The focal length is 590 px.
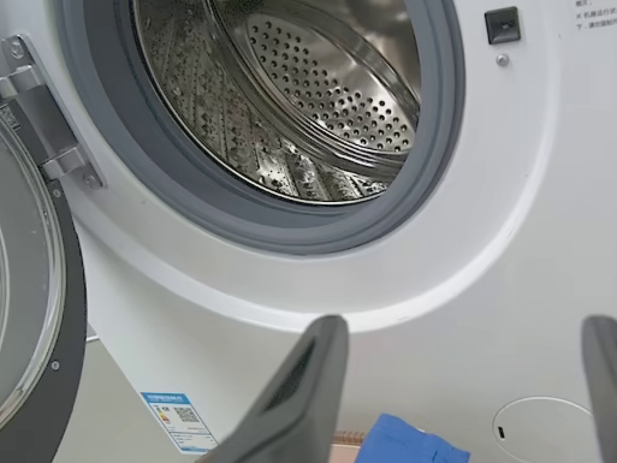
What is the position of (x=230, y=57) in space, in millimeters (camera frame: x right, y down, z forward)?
(-98, -229, 865)

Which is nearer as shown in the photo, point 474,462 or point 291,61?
point 474,462

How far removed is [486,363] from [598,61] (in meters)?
0.289

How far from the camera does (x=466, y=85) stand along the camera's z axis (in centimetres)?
43.5

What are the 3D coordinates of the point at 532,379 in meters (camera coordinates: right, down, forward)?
(0.206, 0.137, 0.522)

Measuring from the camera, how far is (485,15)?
1.328 ft

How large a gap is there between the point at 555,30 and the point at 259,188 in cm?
35.4

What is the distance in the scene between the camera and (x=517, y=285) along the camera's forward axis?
476mm

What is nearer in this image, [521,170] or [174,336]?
[521,170]

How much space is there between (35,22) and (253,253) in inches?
10.07

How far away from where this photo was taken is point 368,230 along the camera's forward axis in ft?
1.747

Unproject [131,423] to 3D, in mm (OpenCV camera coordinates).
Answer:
(-272, 302, 987)

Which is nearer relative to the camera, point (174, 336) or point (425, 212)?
point (425, 212)

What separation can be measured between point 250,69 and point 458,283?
498 millimetres

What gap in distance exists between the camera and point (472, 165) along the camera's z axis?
0.461m

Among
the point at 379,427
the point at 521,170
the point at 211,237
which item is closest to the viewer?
the point at 521,170

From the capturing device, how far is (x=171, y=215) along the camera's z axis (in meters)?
0.623

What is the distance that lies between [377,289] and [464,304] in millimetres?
89

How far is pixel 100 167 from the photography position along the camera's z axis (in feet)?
2.055

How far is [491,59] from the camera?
41.6cm

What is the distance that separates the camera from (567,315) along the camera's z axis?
47.1cm

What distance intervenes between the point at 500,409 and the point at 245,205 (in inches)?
12.72

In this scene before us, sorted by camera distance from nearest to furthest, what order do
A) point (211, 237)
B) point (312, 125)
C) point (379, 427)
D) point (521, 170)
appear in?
point (521, 170), point (379, 427), point (211, 237), point (312, 125)
